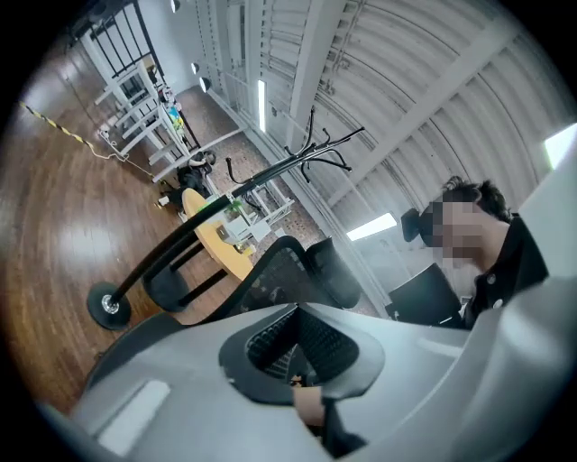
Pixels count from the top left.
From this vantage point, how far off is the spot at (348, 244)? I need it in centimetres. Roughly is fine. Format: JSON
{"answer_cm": 293}
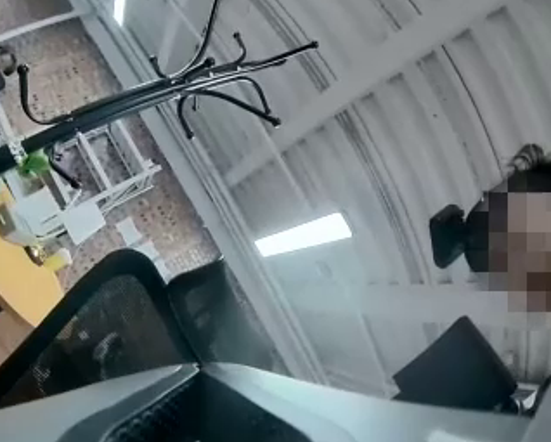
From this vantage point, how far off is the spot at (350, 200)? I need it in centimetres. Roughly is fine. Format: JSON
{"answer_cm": 233}
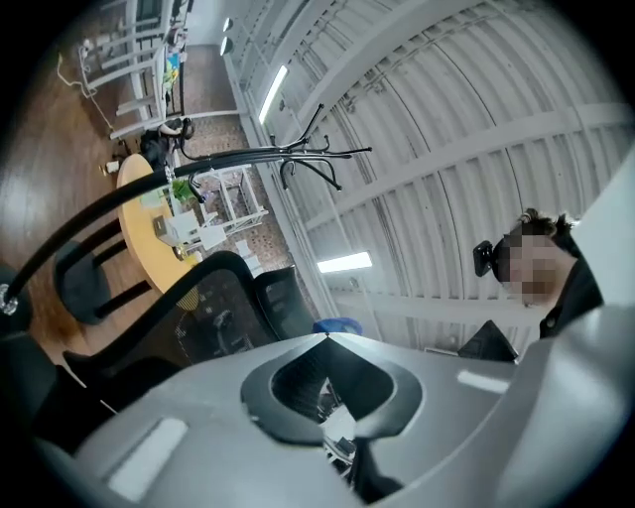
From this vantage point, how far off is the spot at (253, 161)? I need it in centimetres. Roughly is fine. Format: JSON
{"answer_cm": 41}
